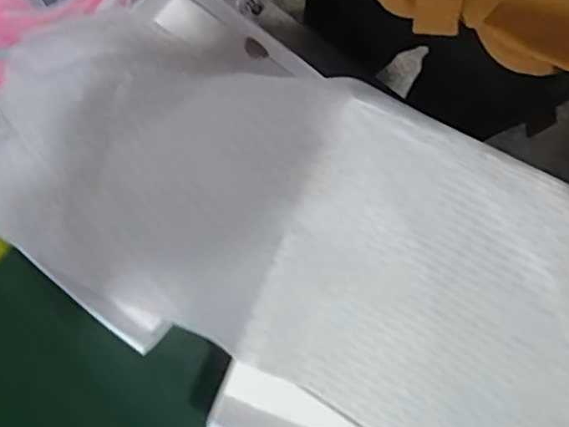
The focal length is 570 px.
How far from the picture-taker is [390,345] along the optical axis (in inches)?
20.51

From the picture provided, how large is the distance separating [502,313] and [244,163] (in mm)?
253

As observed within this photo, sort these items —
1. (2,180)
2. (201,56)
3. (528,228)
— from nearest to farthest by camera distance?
1. (528,228)
2. (2,180)
3. (201,56)

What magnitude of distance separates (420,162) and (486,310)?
133 millimetres

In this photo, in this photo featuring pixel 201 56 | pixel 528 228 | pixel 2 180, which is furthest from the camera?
pixel 201 56

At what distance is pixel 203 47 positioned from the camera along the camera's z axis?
2.005ft

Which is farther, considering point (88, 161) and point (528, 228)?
point (88, 161)

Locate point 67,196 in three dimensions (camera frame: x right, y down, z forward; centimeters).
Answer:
(-21.0, -1.8, 54.3)

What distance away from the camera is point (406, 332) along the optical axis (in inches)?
20.44

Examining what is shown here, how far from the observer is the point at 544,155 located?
840mm

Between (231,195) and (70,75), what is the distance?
0.683ft

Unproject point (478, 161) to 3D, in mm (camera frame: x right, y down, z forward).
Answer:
(168, -49, 510)

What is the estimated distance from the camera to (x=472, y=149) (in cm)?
51.2

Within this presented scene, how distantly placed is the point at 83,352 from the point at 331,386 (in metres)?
0.480

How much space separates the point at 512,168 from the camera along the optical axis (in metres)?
0.511

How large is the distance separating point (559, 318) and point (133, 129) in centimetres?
41.8

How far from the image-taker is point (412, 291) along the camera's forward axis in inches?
20.32

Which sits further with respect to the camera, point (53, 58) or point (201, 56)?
point (201, 56)

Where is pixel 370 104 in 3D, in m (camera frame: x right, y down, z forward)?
(0.077, -0.102, 0.516)

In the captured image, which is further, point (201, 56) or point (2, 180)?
point (201, 56)

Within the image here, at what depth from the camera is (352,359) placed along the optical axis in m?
0.524

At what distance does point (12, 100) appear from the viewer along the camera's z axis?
0.533m

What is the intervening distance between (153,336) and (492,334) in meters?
0.301
